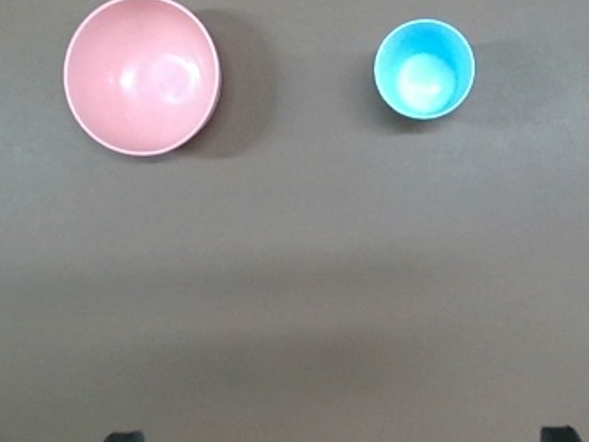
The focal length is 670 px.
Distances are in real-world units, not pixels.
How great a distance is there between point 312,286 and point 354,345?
65mm

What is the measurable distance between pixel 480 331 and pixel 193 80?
338 mm

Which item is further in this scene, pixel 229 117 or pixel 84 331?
pixel 84 331

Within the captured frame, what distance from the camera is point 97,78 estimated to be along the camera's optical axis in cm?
60.0

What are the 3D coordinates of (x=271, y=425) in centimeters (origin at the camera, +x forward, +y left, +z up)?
(62.7, 1.9, -18.6)

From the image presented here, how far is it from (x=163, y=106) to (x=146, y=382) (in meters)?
0.254

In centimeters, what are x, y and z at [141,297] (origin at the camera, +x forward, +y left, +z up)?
(64.6, 13.8, -6.9)

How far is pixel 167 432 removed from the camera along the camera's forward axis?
64.9cm

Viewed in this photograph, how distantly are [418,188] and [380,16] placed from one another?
156 millimetres

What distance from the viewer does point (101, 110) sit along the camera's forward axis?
1.972 feet

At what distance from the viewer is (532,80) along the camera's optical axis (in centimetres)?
55.9

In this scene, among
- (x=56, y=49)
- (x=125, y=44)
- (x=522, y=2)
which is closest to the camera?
(x=522, y=2)

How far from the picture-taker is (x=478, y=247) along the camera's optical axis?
22.73 inches

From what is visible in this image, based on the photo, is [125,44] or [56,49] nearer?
[125,44]

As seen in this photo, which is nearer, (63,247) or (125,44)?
(125,44)

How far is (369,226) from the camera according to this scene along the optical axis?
23.49 inches

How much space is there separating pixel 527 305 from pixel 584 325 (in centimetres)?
5.3

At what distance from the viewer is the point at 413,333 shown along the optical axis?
1.949ft

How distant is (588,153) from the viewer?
1.814ft

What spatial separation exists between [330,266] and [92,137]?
24.9 cm

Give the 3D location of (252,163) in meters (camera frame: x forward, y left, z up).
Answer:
(0.616, 0.037, 0.052)

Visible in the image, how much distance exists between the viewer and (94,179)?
64.8 centimetres

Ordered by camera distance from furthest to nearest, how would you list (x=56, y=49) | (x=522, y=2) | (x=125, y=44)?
(x=56, y=49)
(x=125, y=44)
(x=522, y=2)
